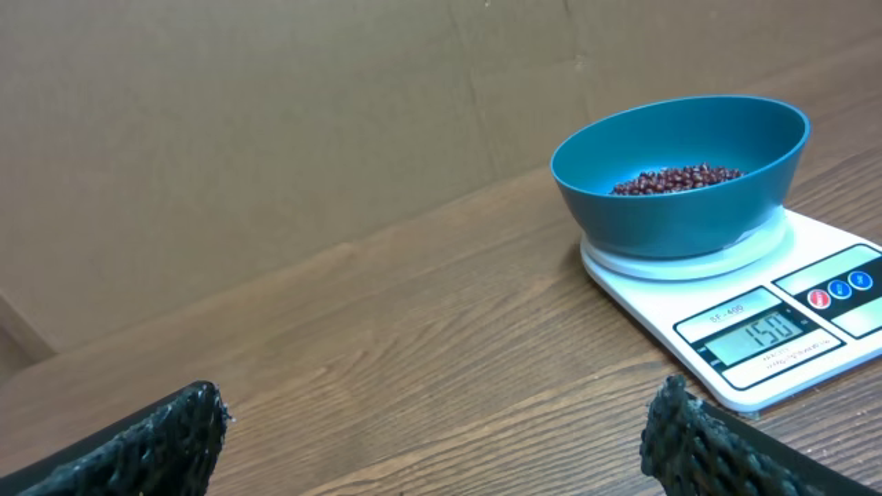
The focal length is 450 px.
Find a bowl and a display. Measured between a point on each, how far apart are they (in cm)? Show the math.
Bowl: at (736, 131), depth ≈ 35.0 cm
Display: at (766, 331), depth ≈ 26.2 cm
Difference in the image plane ≈ 14.7 cm
Depth difference = 35.0 − 26.2 = 8.8 cm
Straight-line distance = √(difference in the image plane² + depth difference²) = √(14.7² + 8.8²) = 17.1 cm
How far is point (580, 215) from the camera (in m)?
0.328
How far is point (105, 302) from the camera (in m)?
0.594
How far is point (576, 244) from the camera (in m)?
0.432
